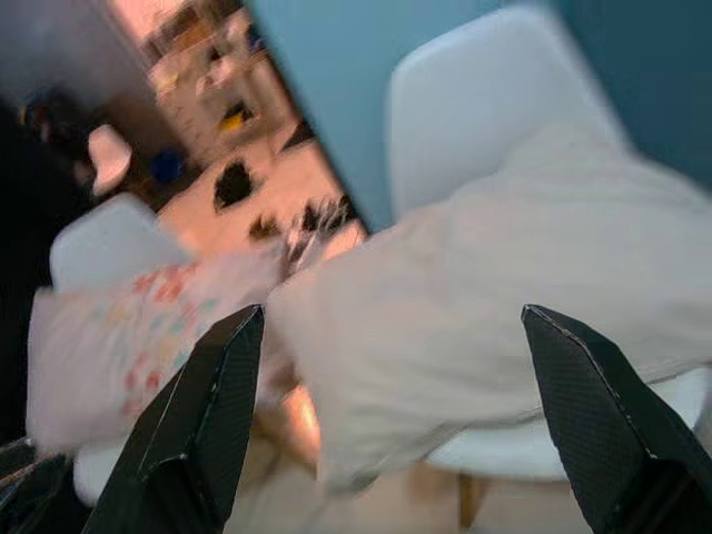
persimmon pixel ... Can't see any persimmon
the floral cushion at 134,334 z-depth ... 0.817 m
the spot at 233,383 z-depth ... 0.088 m
